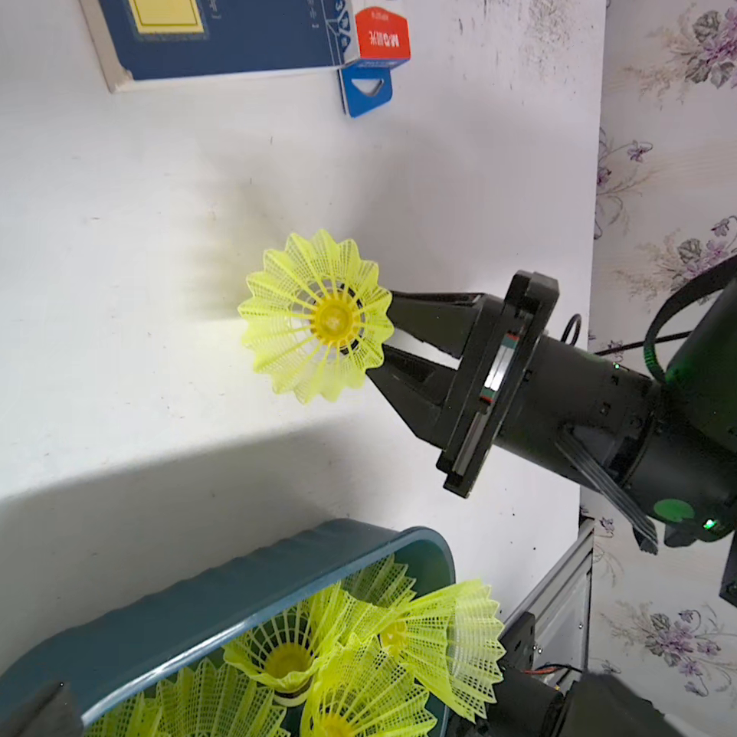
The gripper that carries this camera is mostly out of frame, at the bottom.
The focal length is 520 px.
the blue book @ x=181, y=16 approach depth from the jaw tips: 7in.
gripper lateral delta to the blue book @ x=181, y=16: Left: 2in.
the shuttlecock @ x=313, y=312 position wrt fingertips: Left: 0in, up: 1in, forward: 6in.
Tool tip up/down in camera frame to the blue book @ x=181, y=16: Up.
